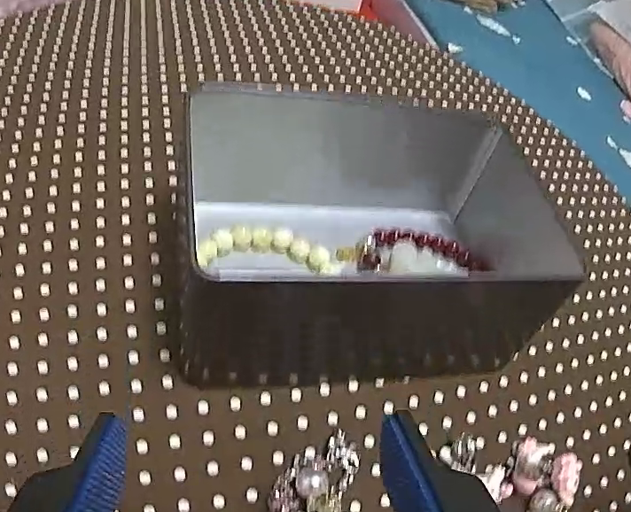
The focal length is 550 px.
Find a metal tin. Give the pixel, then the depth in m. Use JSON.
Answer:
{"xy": [371, 313], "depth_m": 0.175}

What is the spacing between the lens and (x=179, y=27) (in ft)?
1.211

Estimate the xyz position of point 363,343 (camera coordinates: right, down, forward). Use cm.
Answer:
(1.7, 3.0, 19.1)

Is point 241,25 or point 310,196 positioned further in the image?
point 241,25

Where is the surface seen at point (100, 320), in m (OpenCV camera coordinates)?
(-0.085, 0.025, 0.205)

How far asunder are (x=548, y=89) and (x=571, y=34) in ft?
1.628

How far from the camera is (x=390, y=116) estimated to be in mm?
233

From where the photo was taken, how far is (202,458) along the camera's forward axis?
0.593ft

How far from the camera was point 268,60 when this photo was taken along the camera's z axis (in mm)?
360

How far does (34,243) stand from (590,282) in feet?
0.969

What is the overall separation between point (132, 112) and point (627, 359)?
30.8cm

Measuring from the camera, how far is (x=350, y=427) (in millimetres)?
203

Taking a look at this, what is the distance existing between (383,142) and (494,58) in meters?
1.063

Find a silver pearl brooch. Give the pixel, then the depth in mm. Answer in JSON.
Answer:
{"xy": [323, 494], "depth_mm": 178}

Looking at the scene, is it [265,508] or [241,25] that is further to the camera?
[241,25]

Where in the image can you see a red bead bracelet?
(424, 241)

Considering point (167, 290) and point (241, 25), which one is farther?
point (241, 25)

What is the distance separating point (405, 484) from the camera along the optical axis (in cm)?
10.0

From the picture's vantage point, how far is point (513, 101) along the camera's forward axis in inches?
16.05

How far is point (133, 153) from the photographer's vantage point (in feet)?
0.891

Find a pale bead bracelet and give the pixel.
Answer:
(265, 246)
